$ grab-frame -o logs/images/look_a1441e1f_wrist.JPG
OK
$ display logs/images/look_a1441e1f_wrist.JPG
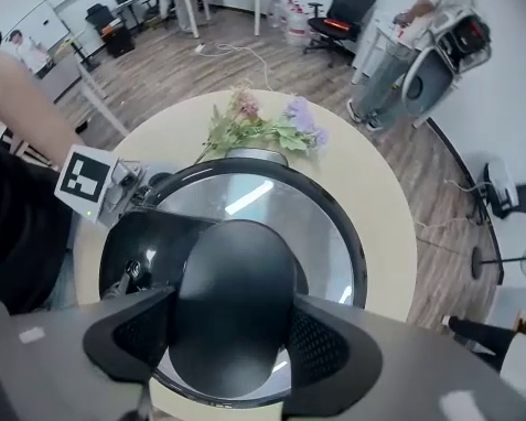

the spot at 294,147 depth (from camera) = 0.406 metres.
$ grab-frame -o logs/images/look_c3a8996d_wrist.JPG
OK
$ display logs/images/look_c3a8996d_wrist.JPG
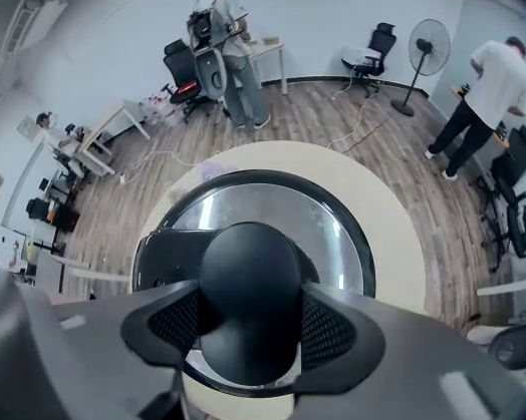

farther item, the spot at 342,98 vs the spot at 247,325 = The spot at 342,98.
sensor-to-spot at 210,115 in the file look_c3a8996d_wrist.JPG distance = 2.172 metres.
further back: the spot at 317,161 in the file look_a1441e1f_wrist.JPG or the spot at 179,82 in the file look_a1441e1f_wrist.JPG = The spot at 179,82 in the file look_a1441e1f_wrist.JPG.
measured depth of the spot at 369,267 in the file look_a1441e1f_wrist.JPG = 0.392 metres.
